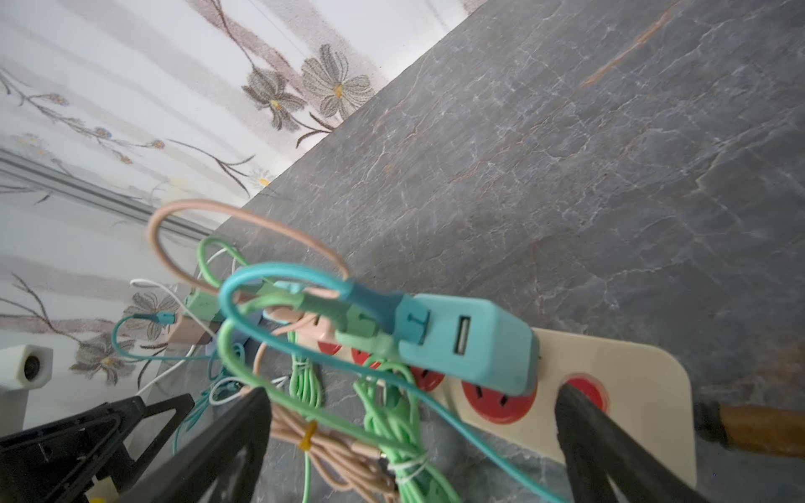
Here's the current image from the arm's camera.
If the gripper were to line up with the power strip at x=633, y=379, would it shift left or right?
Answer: I'd say right.
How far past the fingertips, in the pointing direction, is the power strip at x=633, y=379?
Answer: 1.6 centimeters ahead.
